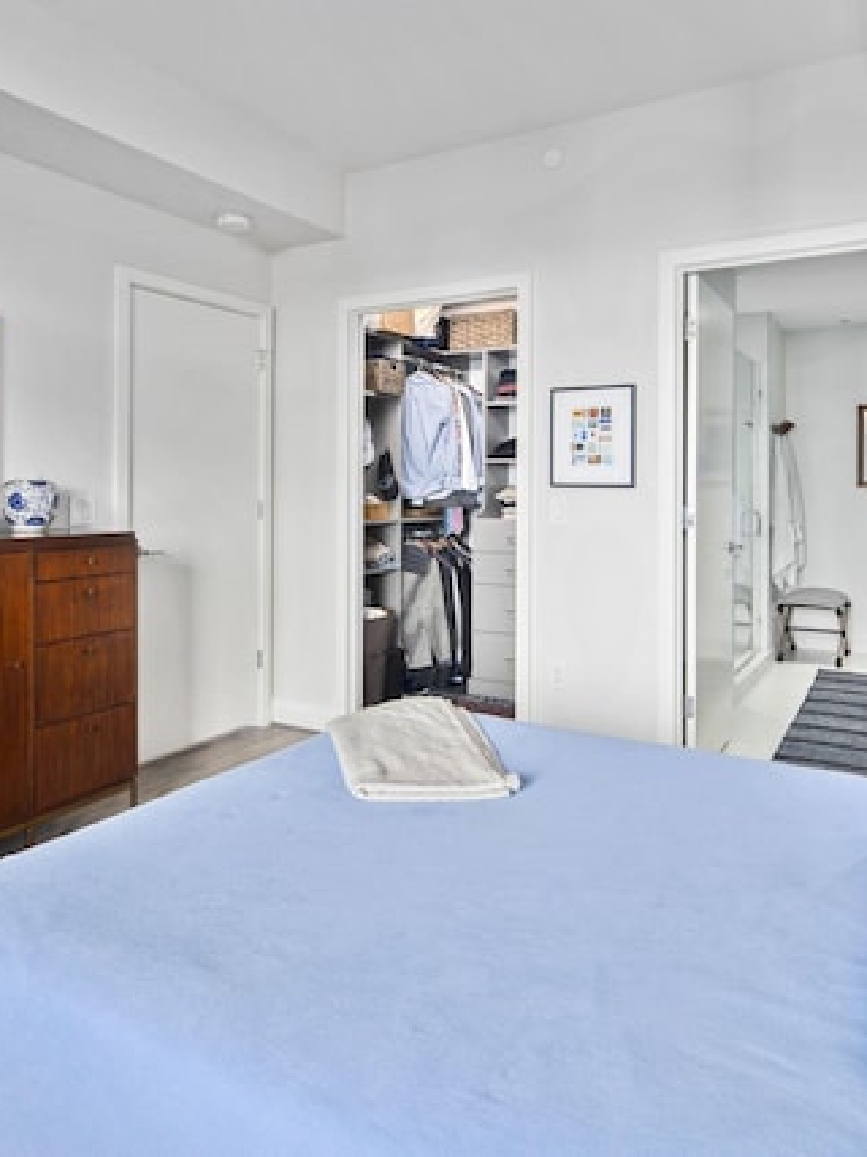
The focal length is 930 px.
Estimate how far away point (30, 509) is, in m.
3.244
